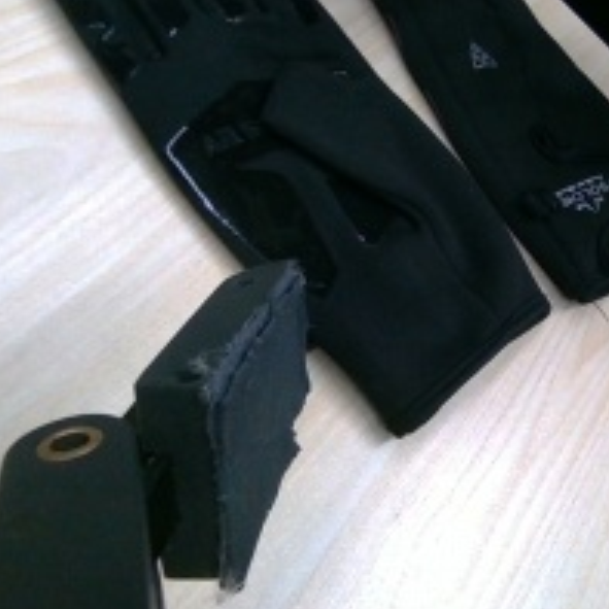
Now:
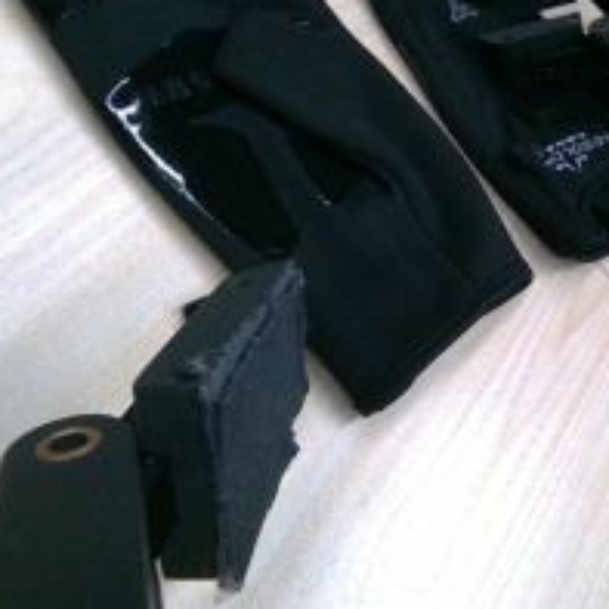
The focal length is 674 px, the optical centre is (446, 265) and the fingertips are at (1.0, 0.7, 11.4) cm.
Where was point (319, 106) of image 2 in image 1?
[356, 151]
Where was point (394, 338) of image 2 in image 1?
[424, 366]
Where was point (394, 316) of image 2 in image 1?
[424, 346]
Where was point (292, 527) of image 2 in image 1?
[331, 538]
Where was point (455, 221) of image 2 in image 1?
[479, 257]
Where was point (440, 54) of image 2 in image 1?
[464, 99]
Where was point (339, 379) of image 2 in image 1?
[374, 403]
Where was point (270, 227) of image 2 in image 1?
[313, 263]
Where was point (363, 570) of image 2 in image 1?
[396, 579]
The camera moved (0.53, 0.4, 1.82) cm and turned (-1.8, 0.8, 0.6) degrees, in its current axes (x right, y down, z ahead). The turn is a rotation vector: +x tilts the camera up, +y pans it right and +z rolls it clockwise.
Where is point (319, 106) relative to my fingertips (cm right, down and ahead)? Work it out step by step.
In image 1: (356, 151)
Lens distortion: small
Corrected for the turn = (356, 151) rotated by (1.8, -0.8, -0.6) degrees = (345, 130)
Parallax in x = 345 - 319 = 26 px
Pixels from centre = 345 - 446 = -101 px
Depth = (focal length * move right - pixels from centre * move ahead) / parallax = (674 * 0.53 - (-101) * 1.82) / 26 = (357.22 - (-183.82)) / 26 = 541.04 / 26 = 20.8 cm
Right of the camera = (x - centre x) * depth / focal length = (319 - 446) * 20.8 / 674 = -3.9 cm
Down from the camera = (y - centre y) * depth / focal length = (106 - 265) * 20.8 / 674 = -4.9 cm
Offset = (right, down, depth) - fingertips = (-3.9, -4.9, 20.8) - (1.0, 0.7, 11.4) = (-4.9, -5.6, 9.4) cm
Is that point where the fingertips would close? no
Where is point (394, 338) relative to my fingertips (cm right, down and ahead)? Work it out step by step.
In image 1: (424, 366)
Lens distortion: small
Corrected for the turn = (424, 366) rotated by (1.8, -0.8, -0.6) degrees = (416, 345)
Parallax in x = 416 - 394 = 22 px
Pixels from centre = 416 - 446 = -30 px
Depth = (focal length * move right - pixels from centre * move ahead) / parallax = (674 * 0.53 - (-30) * 1.82) / 22 = (357.22 - (-54.6)) / 22 = 411.82 / 22 = 18.7 cm
Right of the camera = (x - centre x) * depth / focal length = (394 - 446) * 18.7 / 674 = -1.4 cm
Down from the camera = (y - centre y) * depth / focal length = (338 - 265) * 18.7 / 674 = 2.0 cm
Offset = (right, down, depth) - fingertips = (-1.4, 2.0, 18.7) - (1.0, 0.7, 11.4) = (-2.4, 1.3, 7.3) cm
Is that point where the fingertips would close? no
